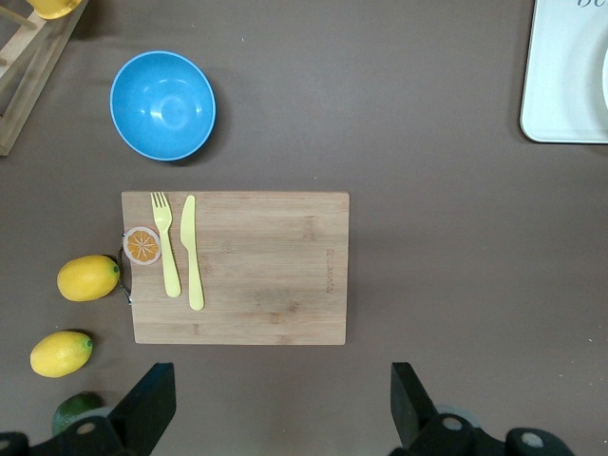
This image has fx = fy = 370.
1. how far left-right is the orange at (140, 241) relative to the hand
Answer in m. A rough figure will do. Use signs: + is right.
-0.24
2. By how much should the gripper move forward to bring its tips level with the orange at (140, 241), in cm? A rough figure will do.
38
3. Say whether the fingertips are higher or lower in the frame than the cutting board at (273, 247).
Lower
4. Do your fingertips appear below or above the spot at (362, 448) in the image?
Above
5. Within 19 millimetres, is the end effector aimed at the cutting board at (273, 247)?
Nope
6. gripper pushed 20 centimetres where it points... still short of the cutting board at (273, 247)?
Yep
